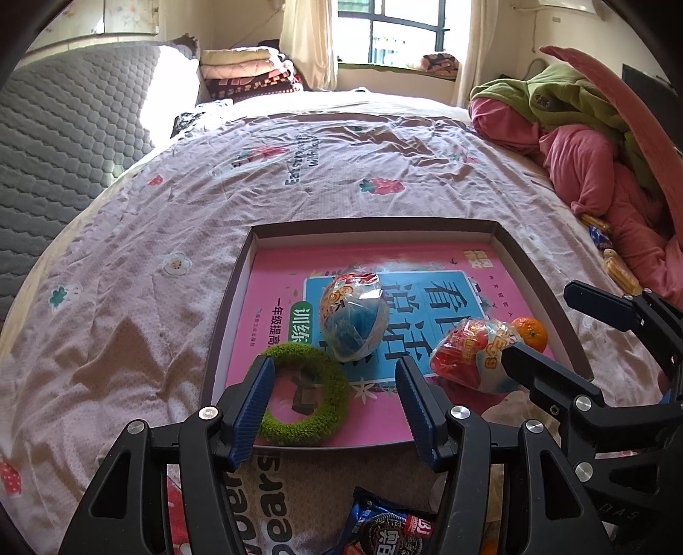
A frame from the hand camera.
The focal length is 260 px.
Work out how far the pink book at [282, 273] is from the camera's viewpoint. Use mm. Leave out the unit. 263
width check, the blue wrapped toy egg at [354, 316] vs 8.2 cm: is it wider No
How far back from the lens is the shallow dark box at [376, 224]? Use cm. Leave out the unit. 28.5
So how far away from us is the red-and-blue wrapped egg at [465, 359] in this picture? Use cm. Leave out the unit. 15.3
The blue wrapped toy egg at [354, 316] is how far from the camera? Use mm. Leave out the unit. 162
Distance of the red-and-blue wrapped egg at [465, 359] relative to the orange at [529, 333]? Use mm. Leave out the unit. 70
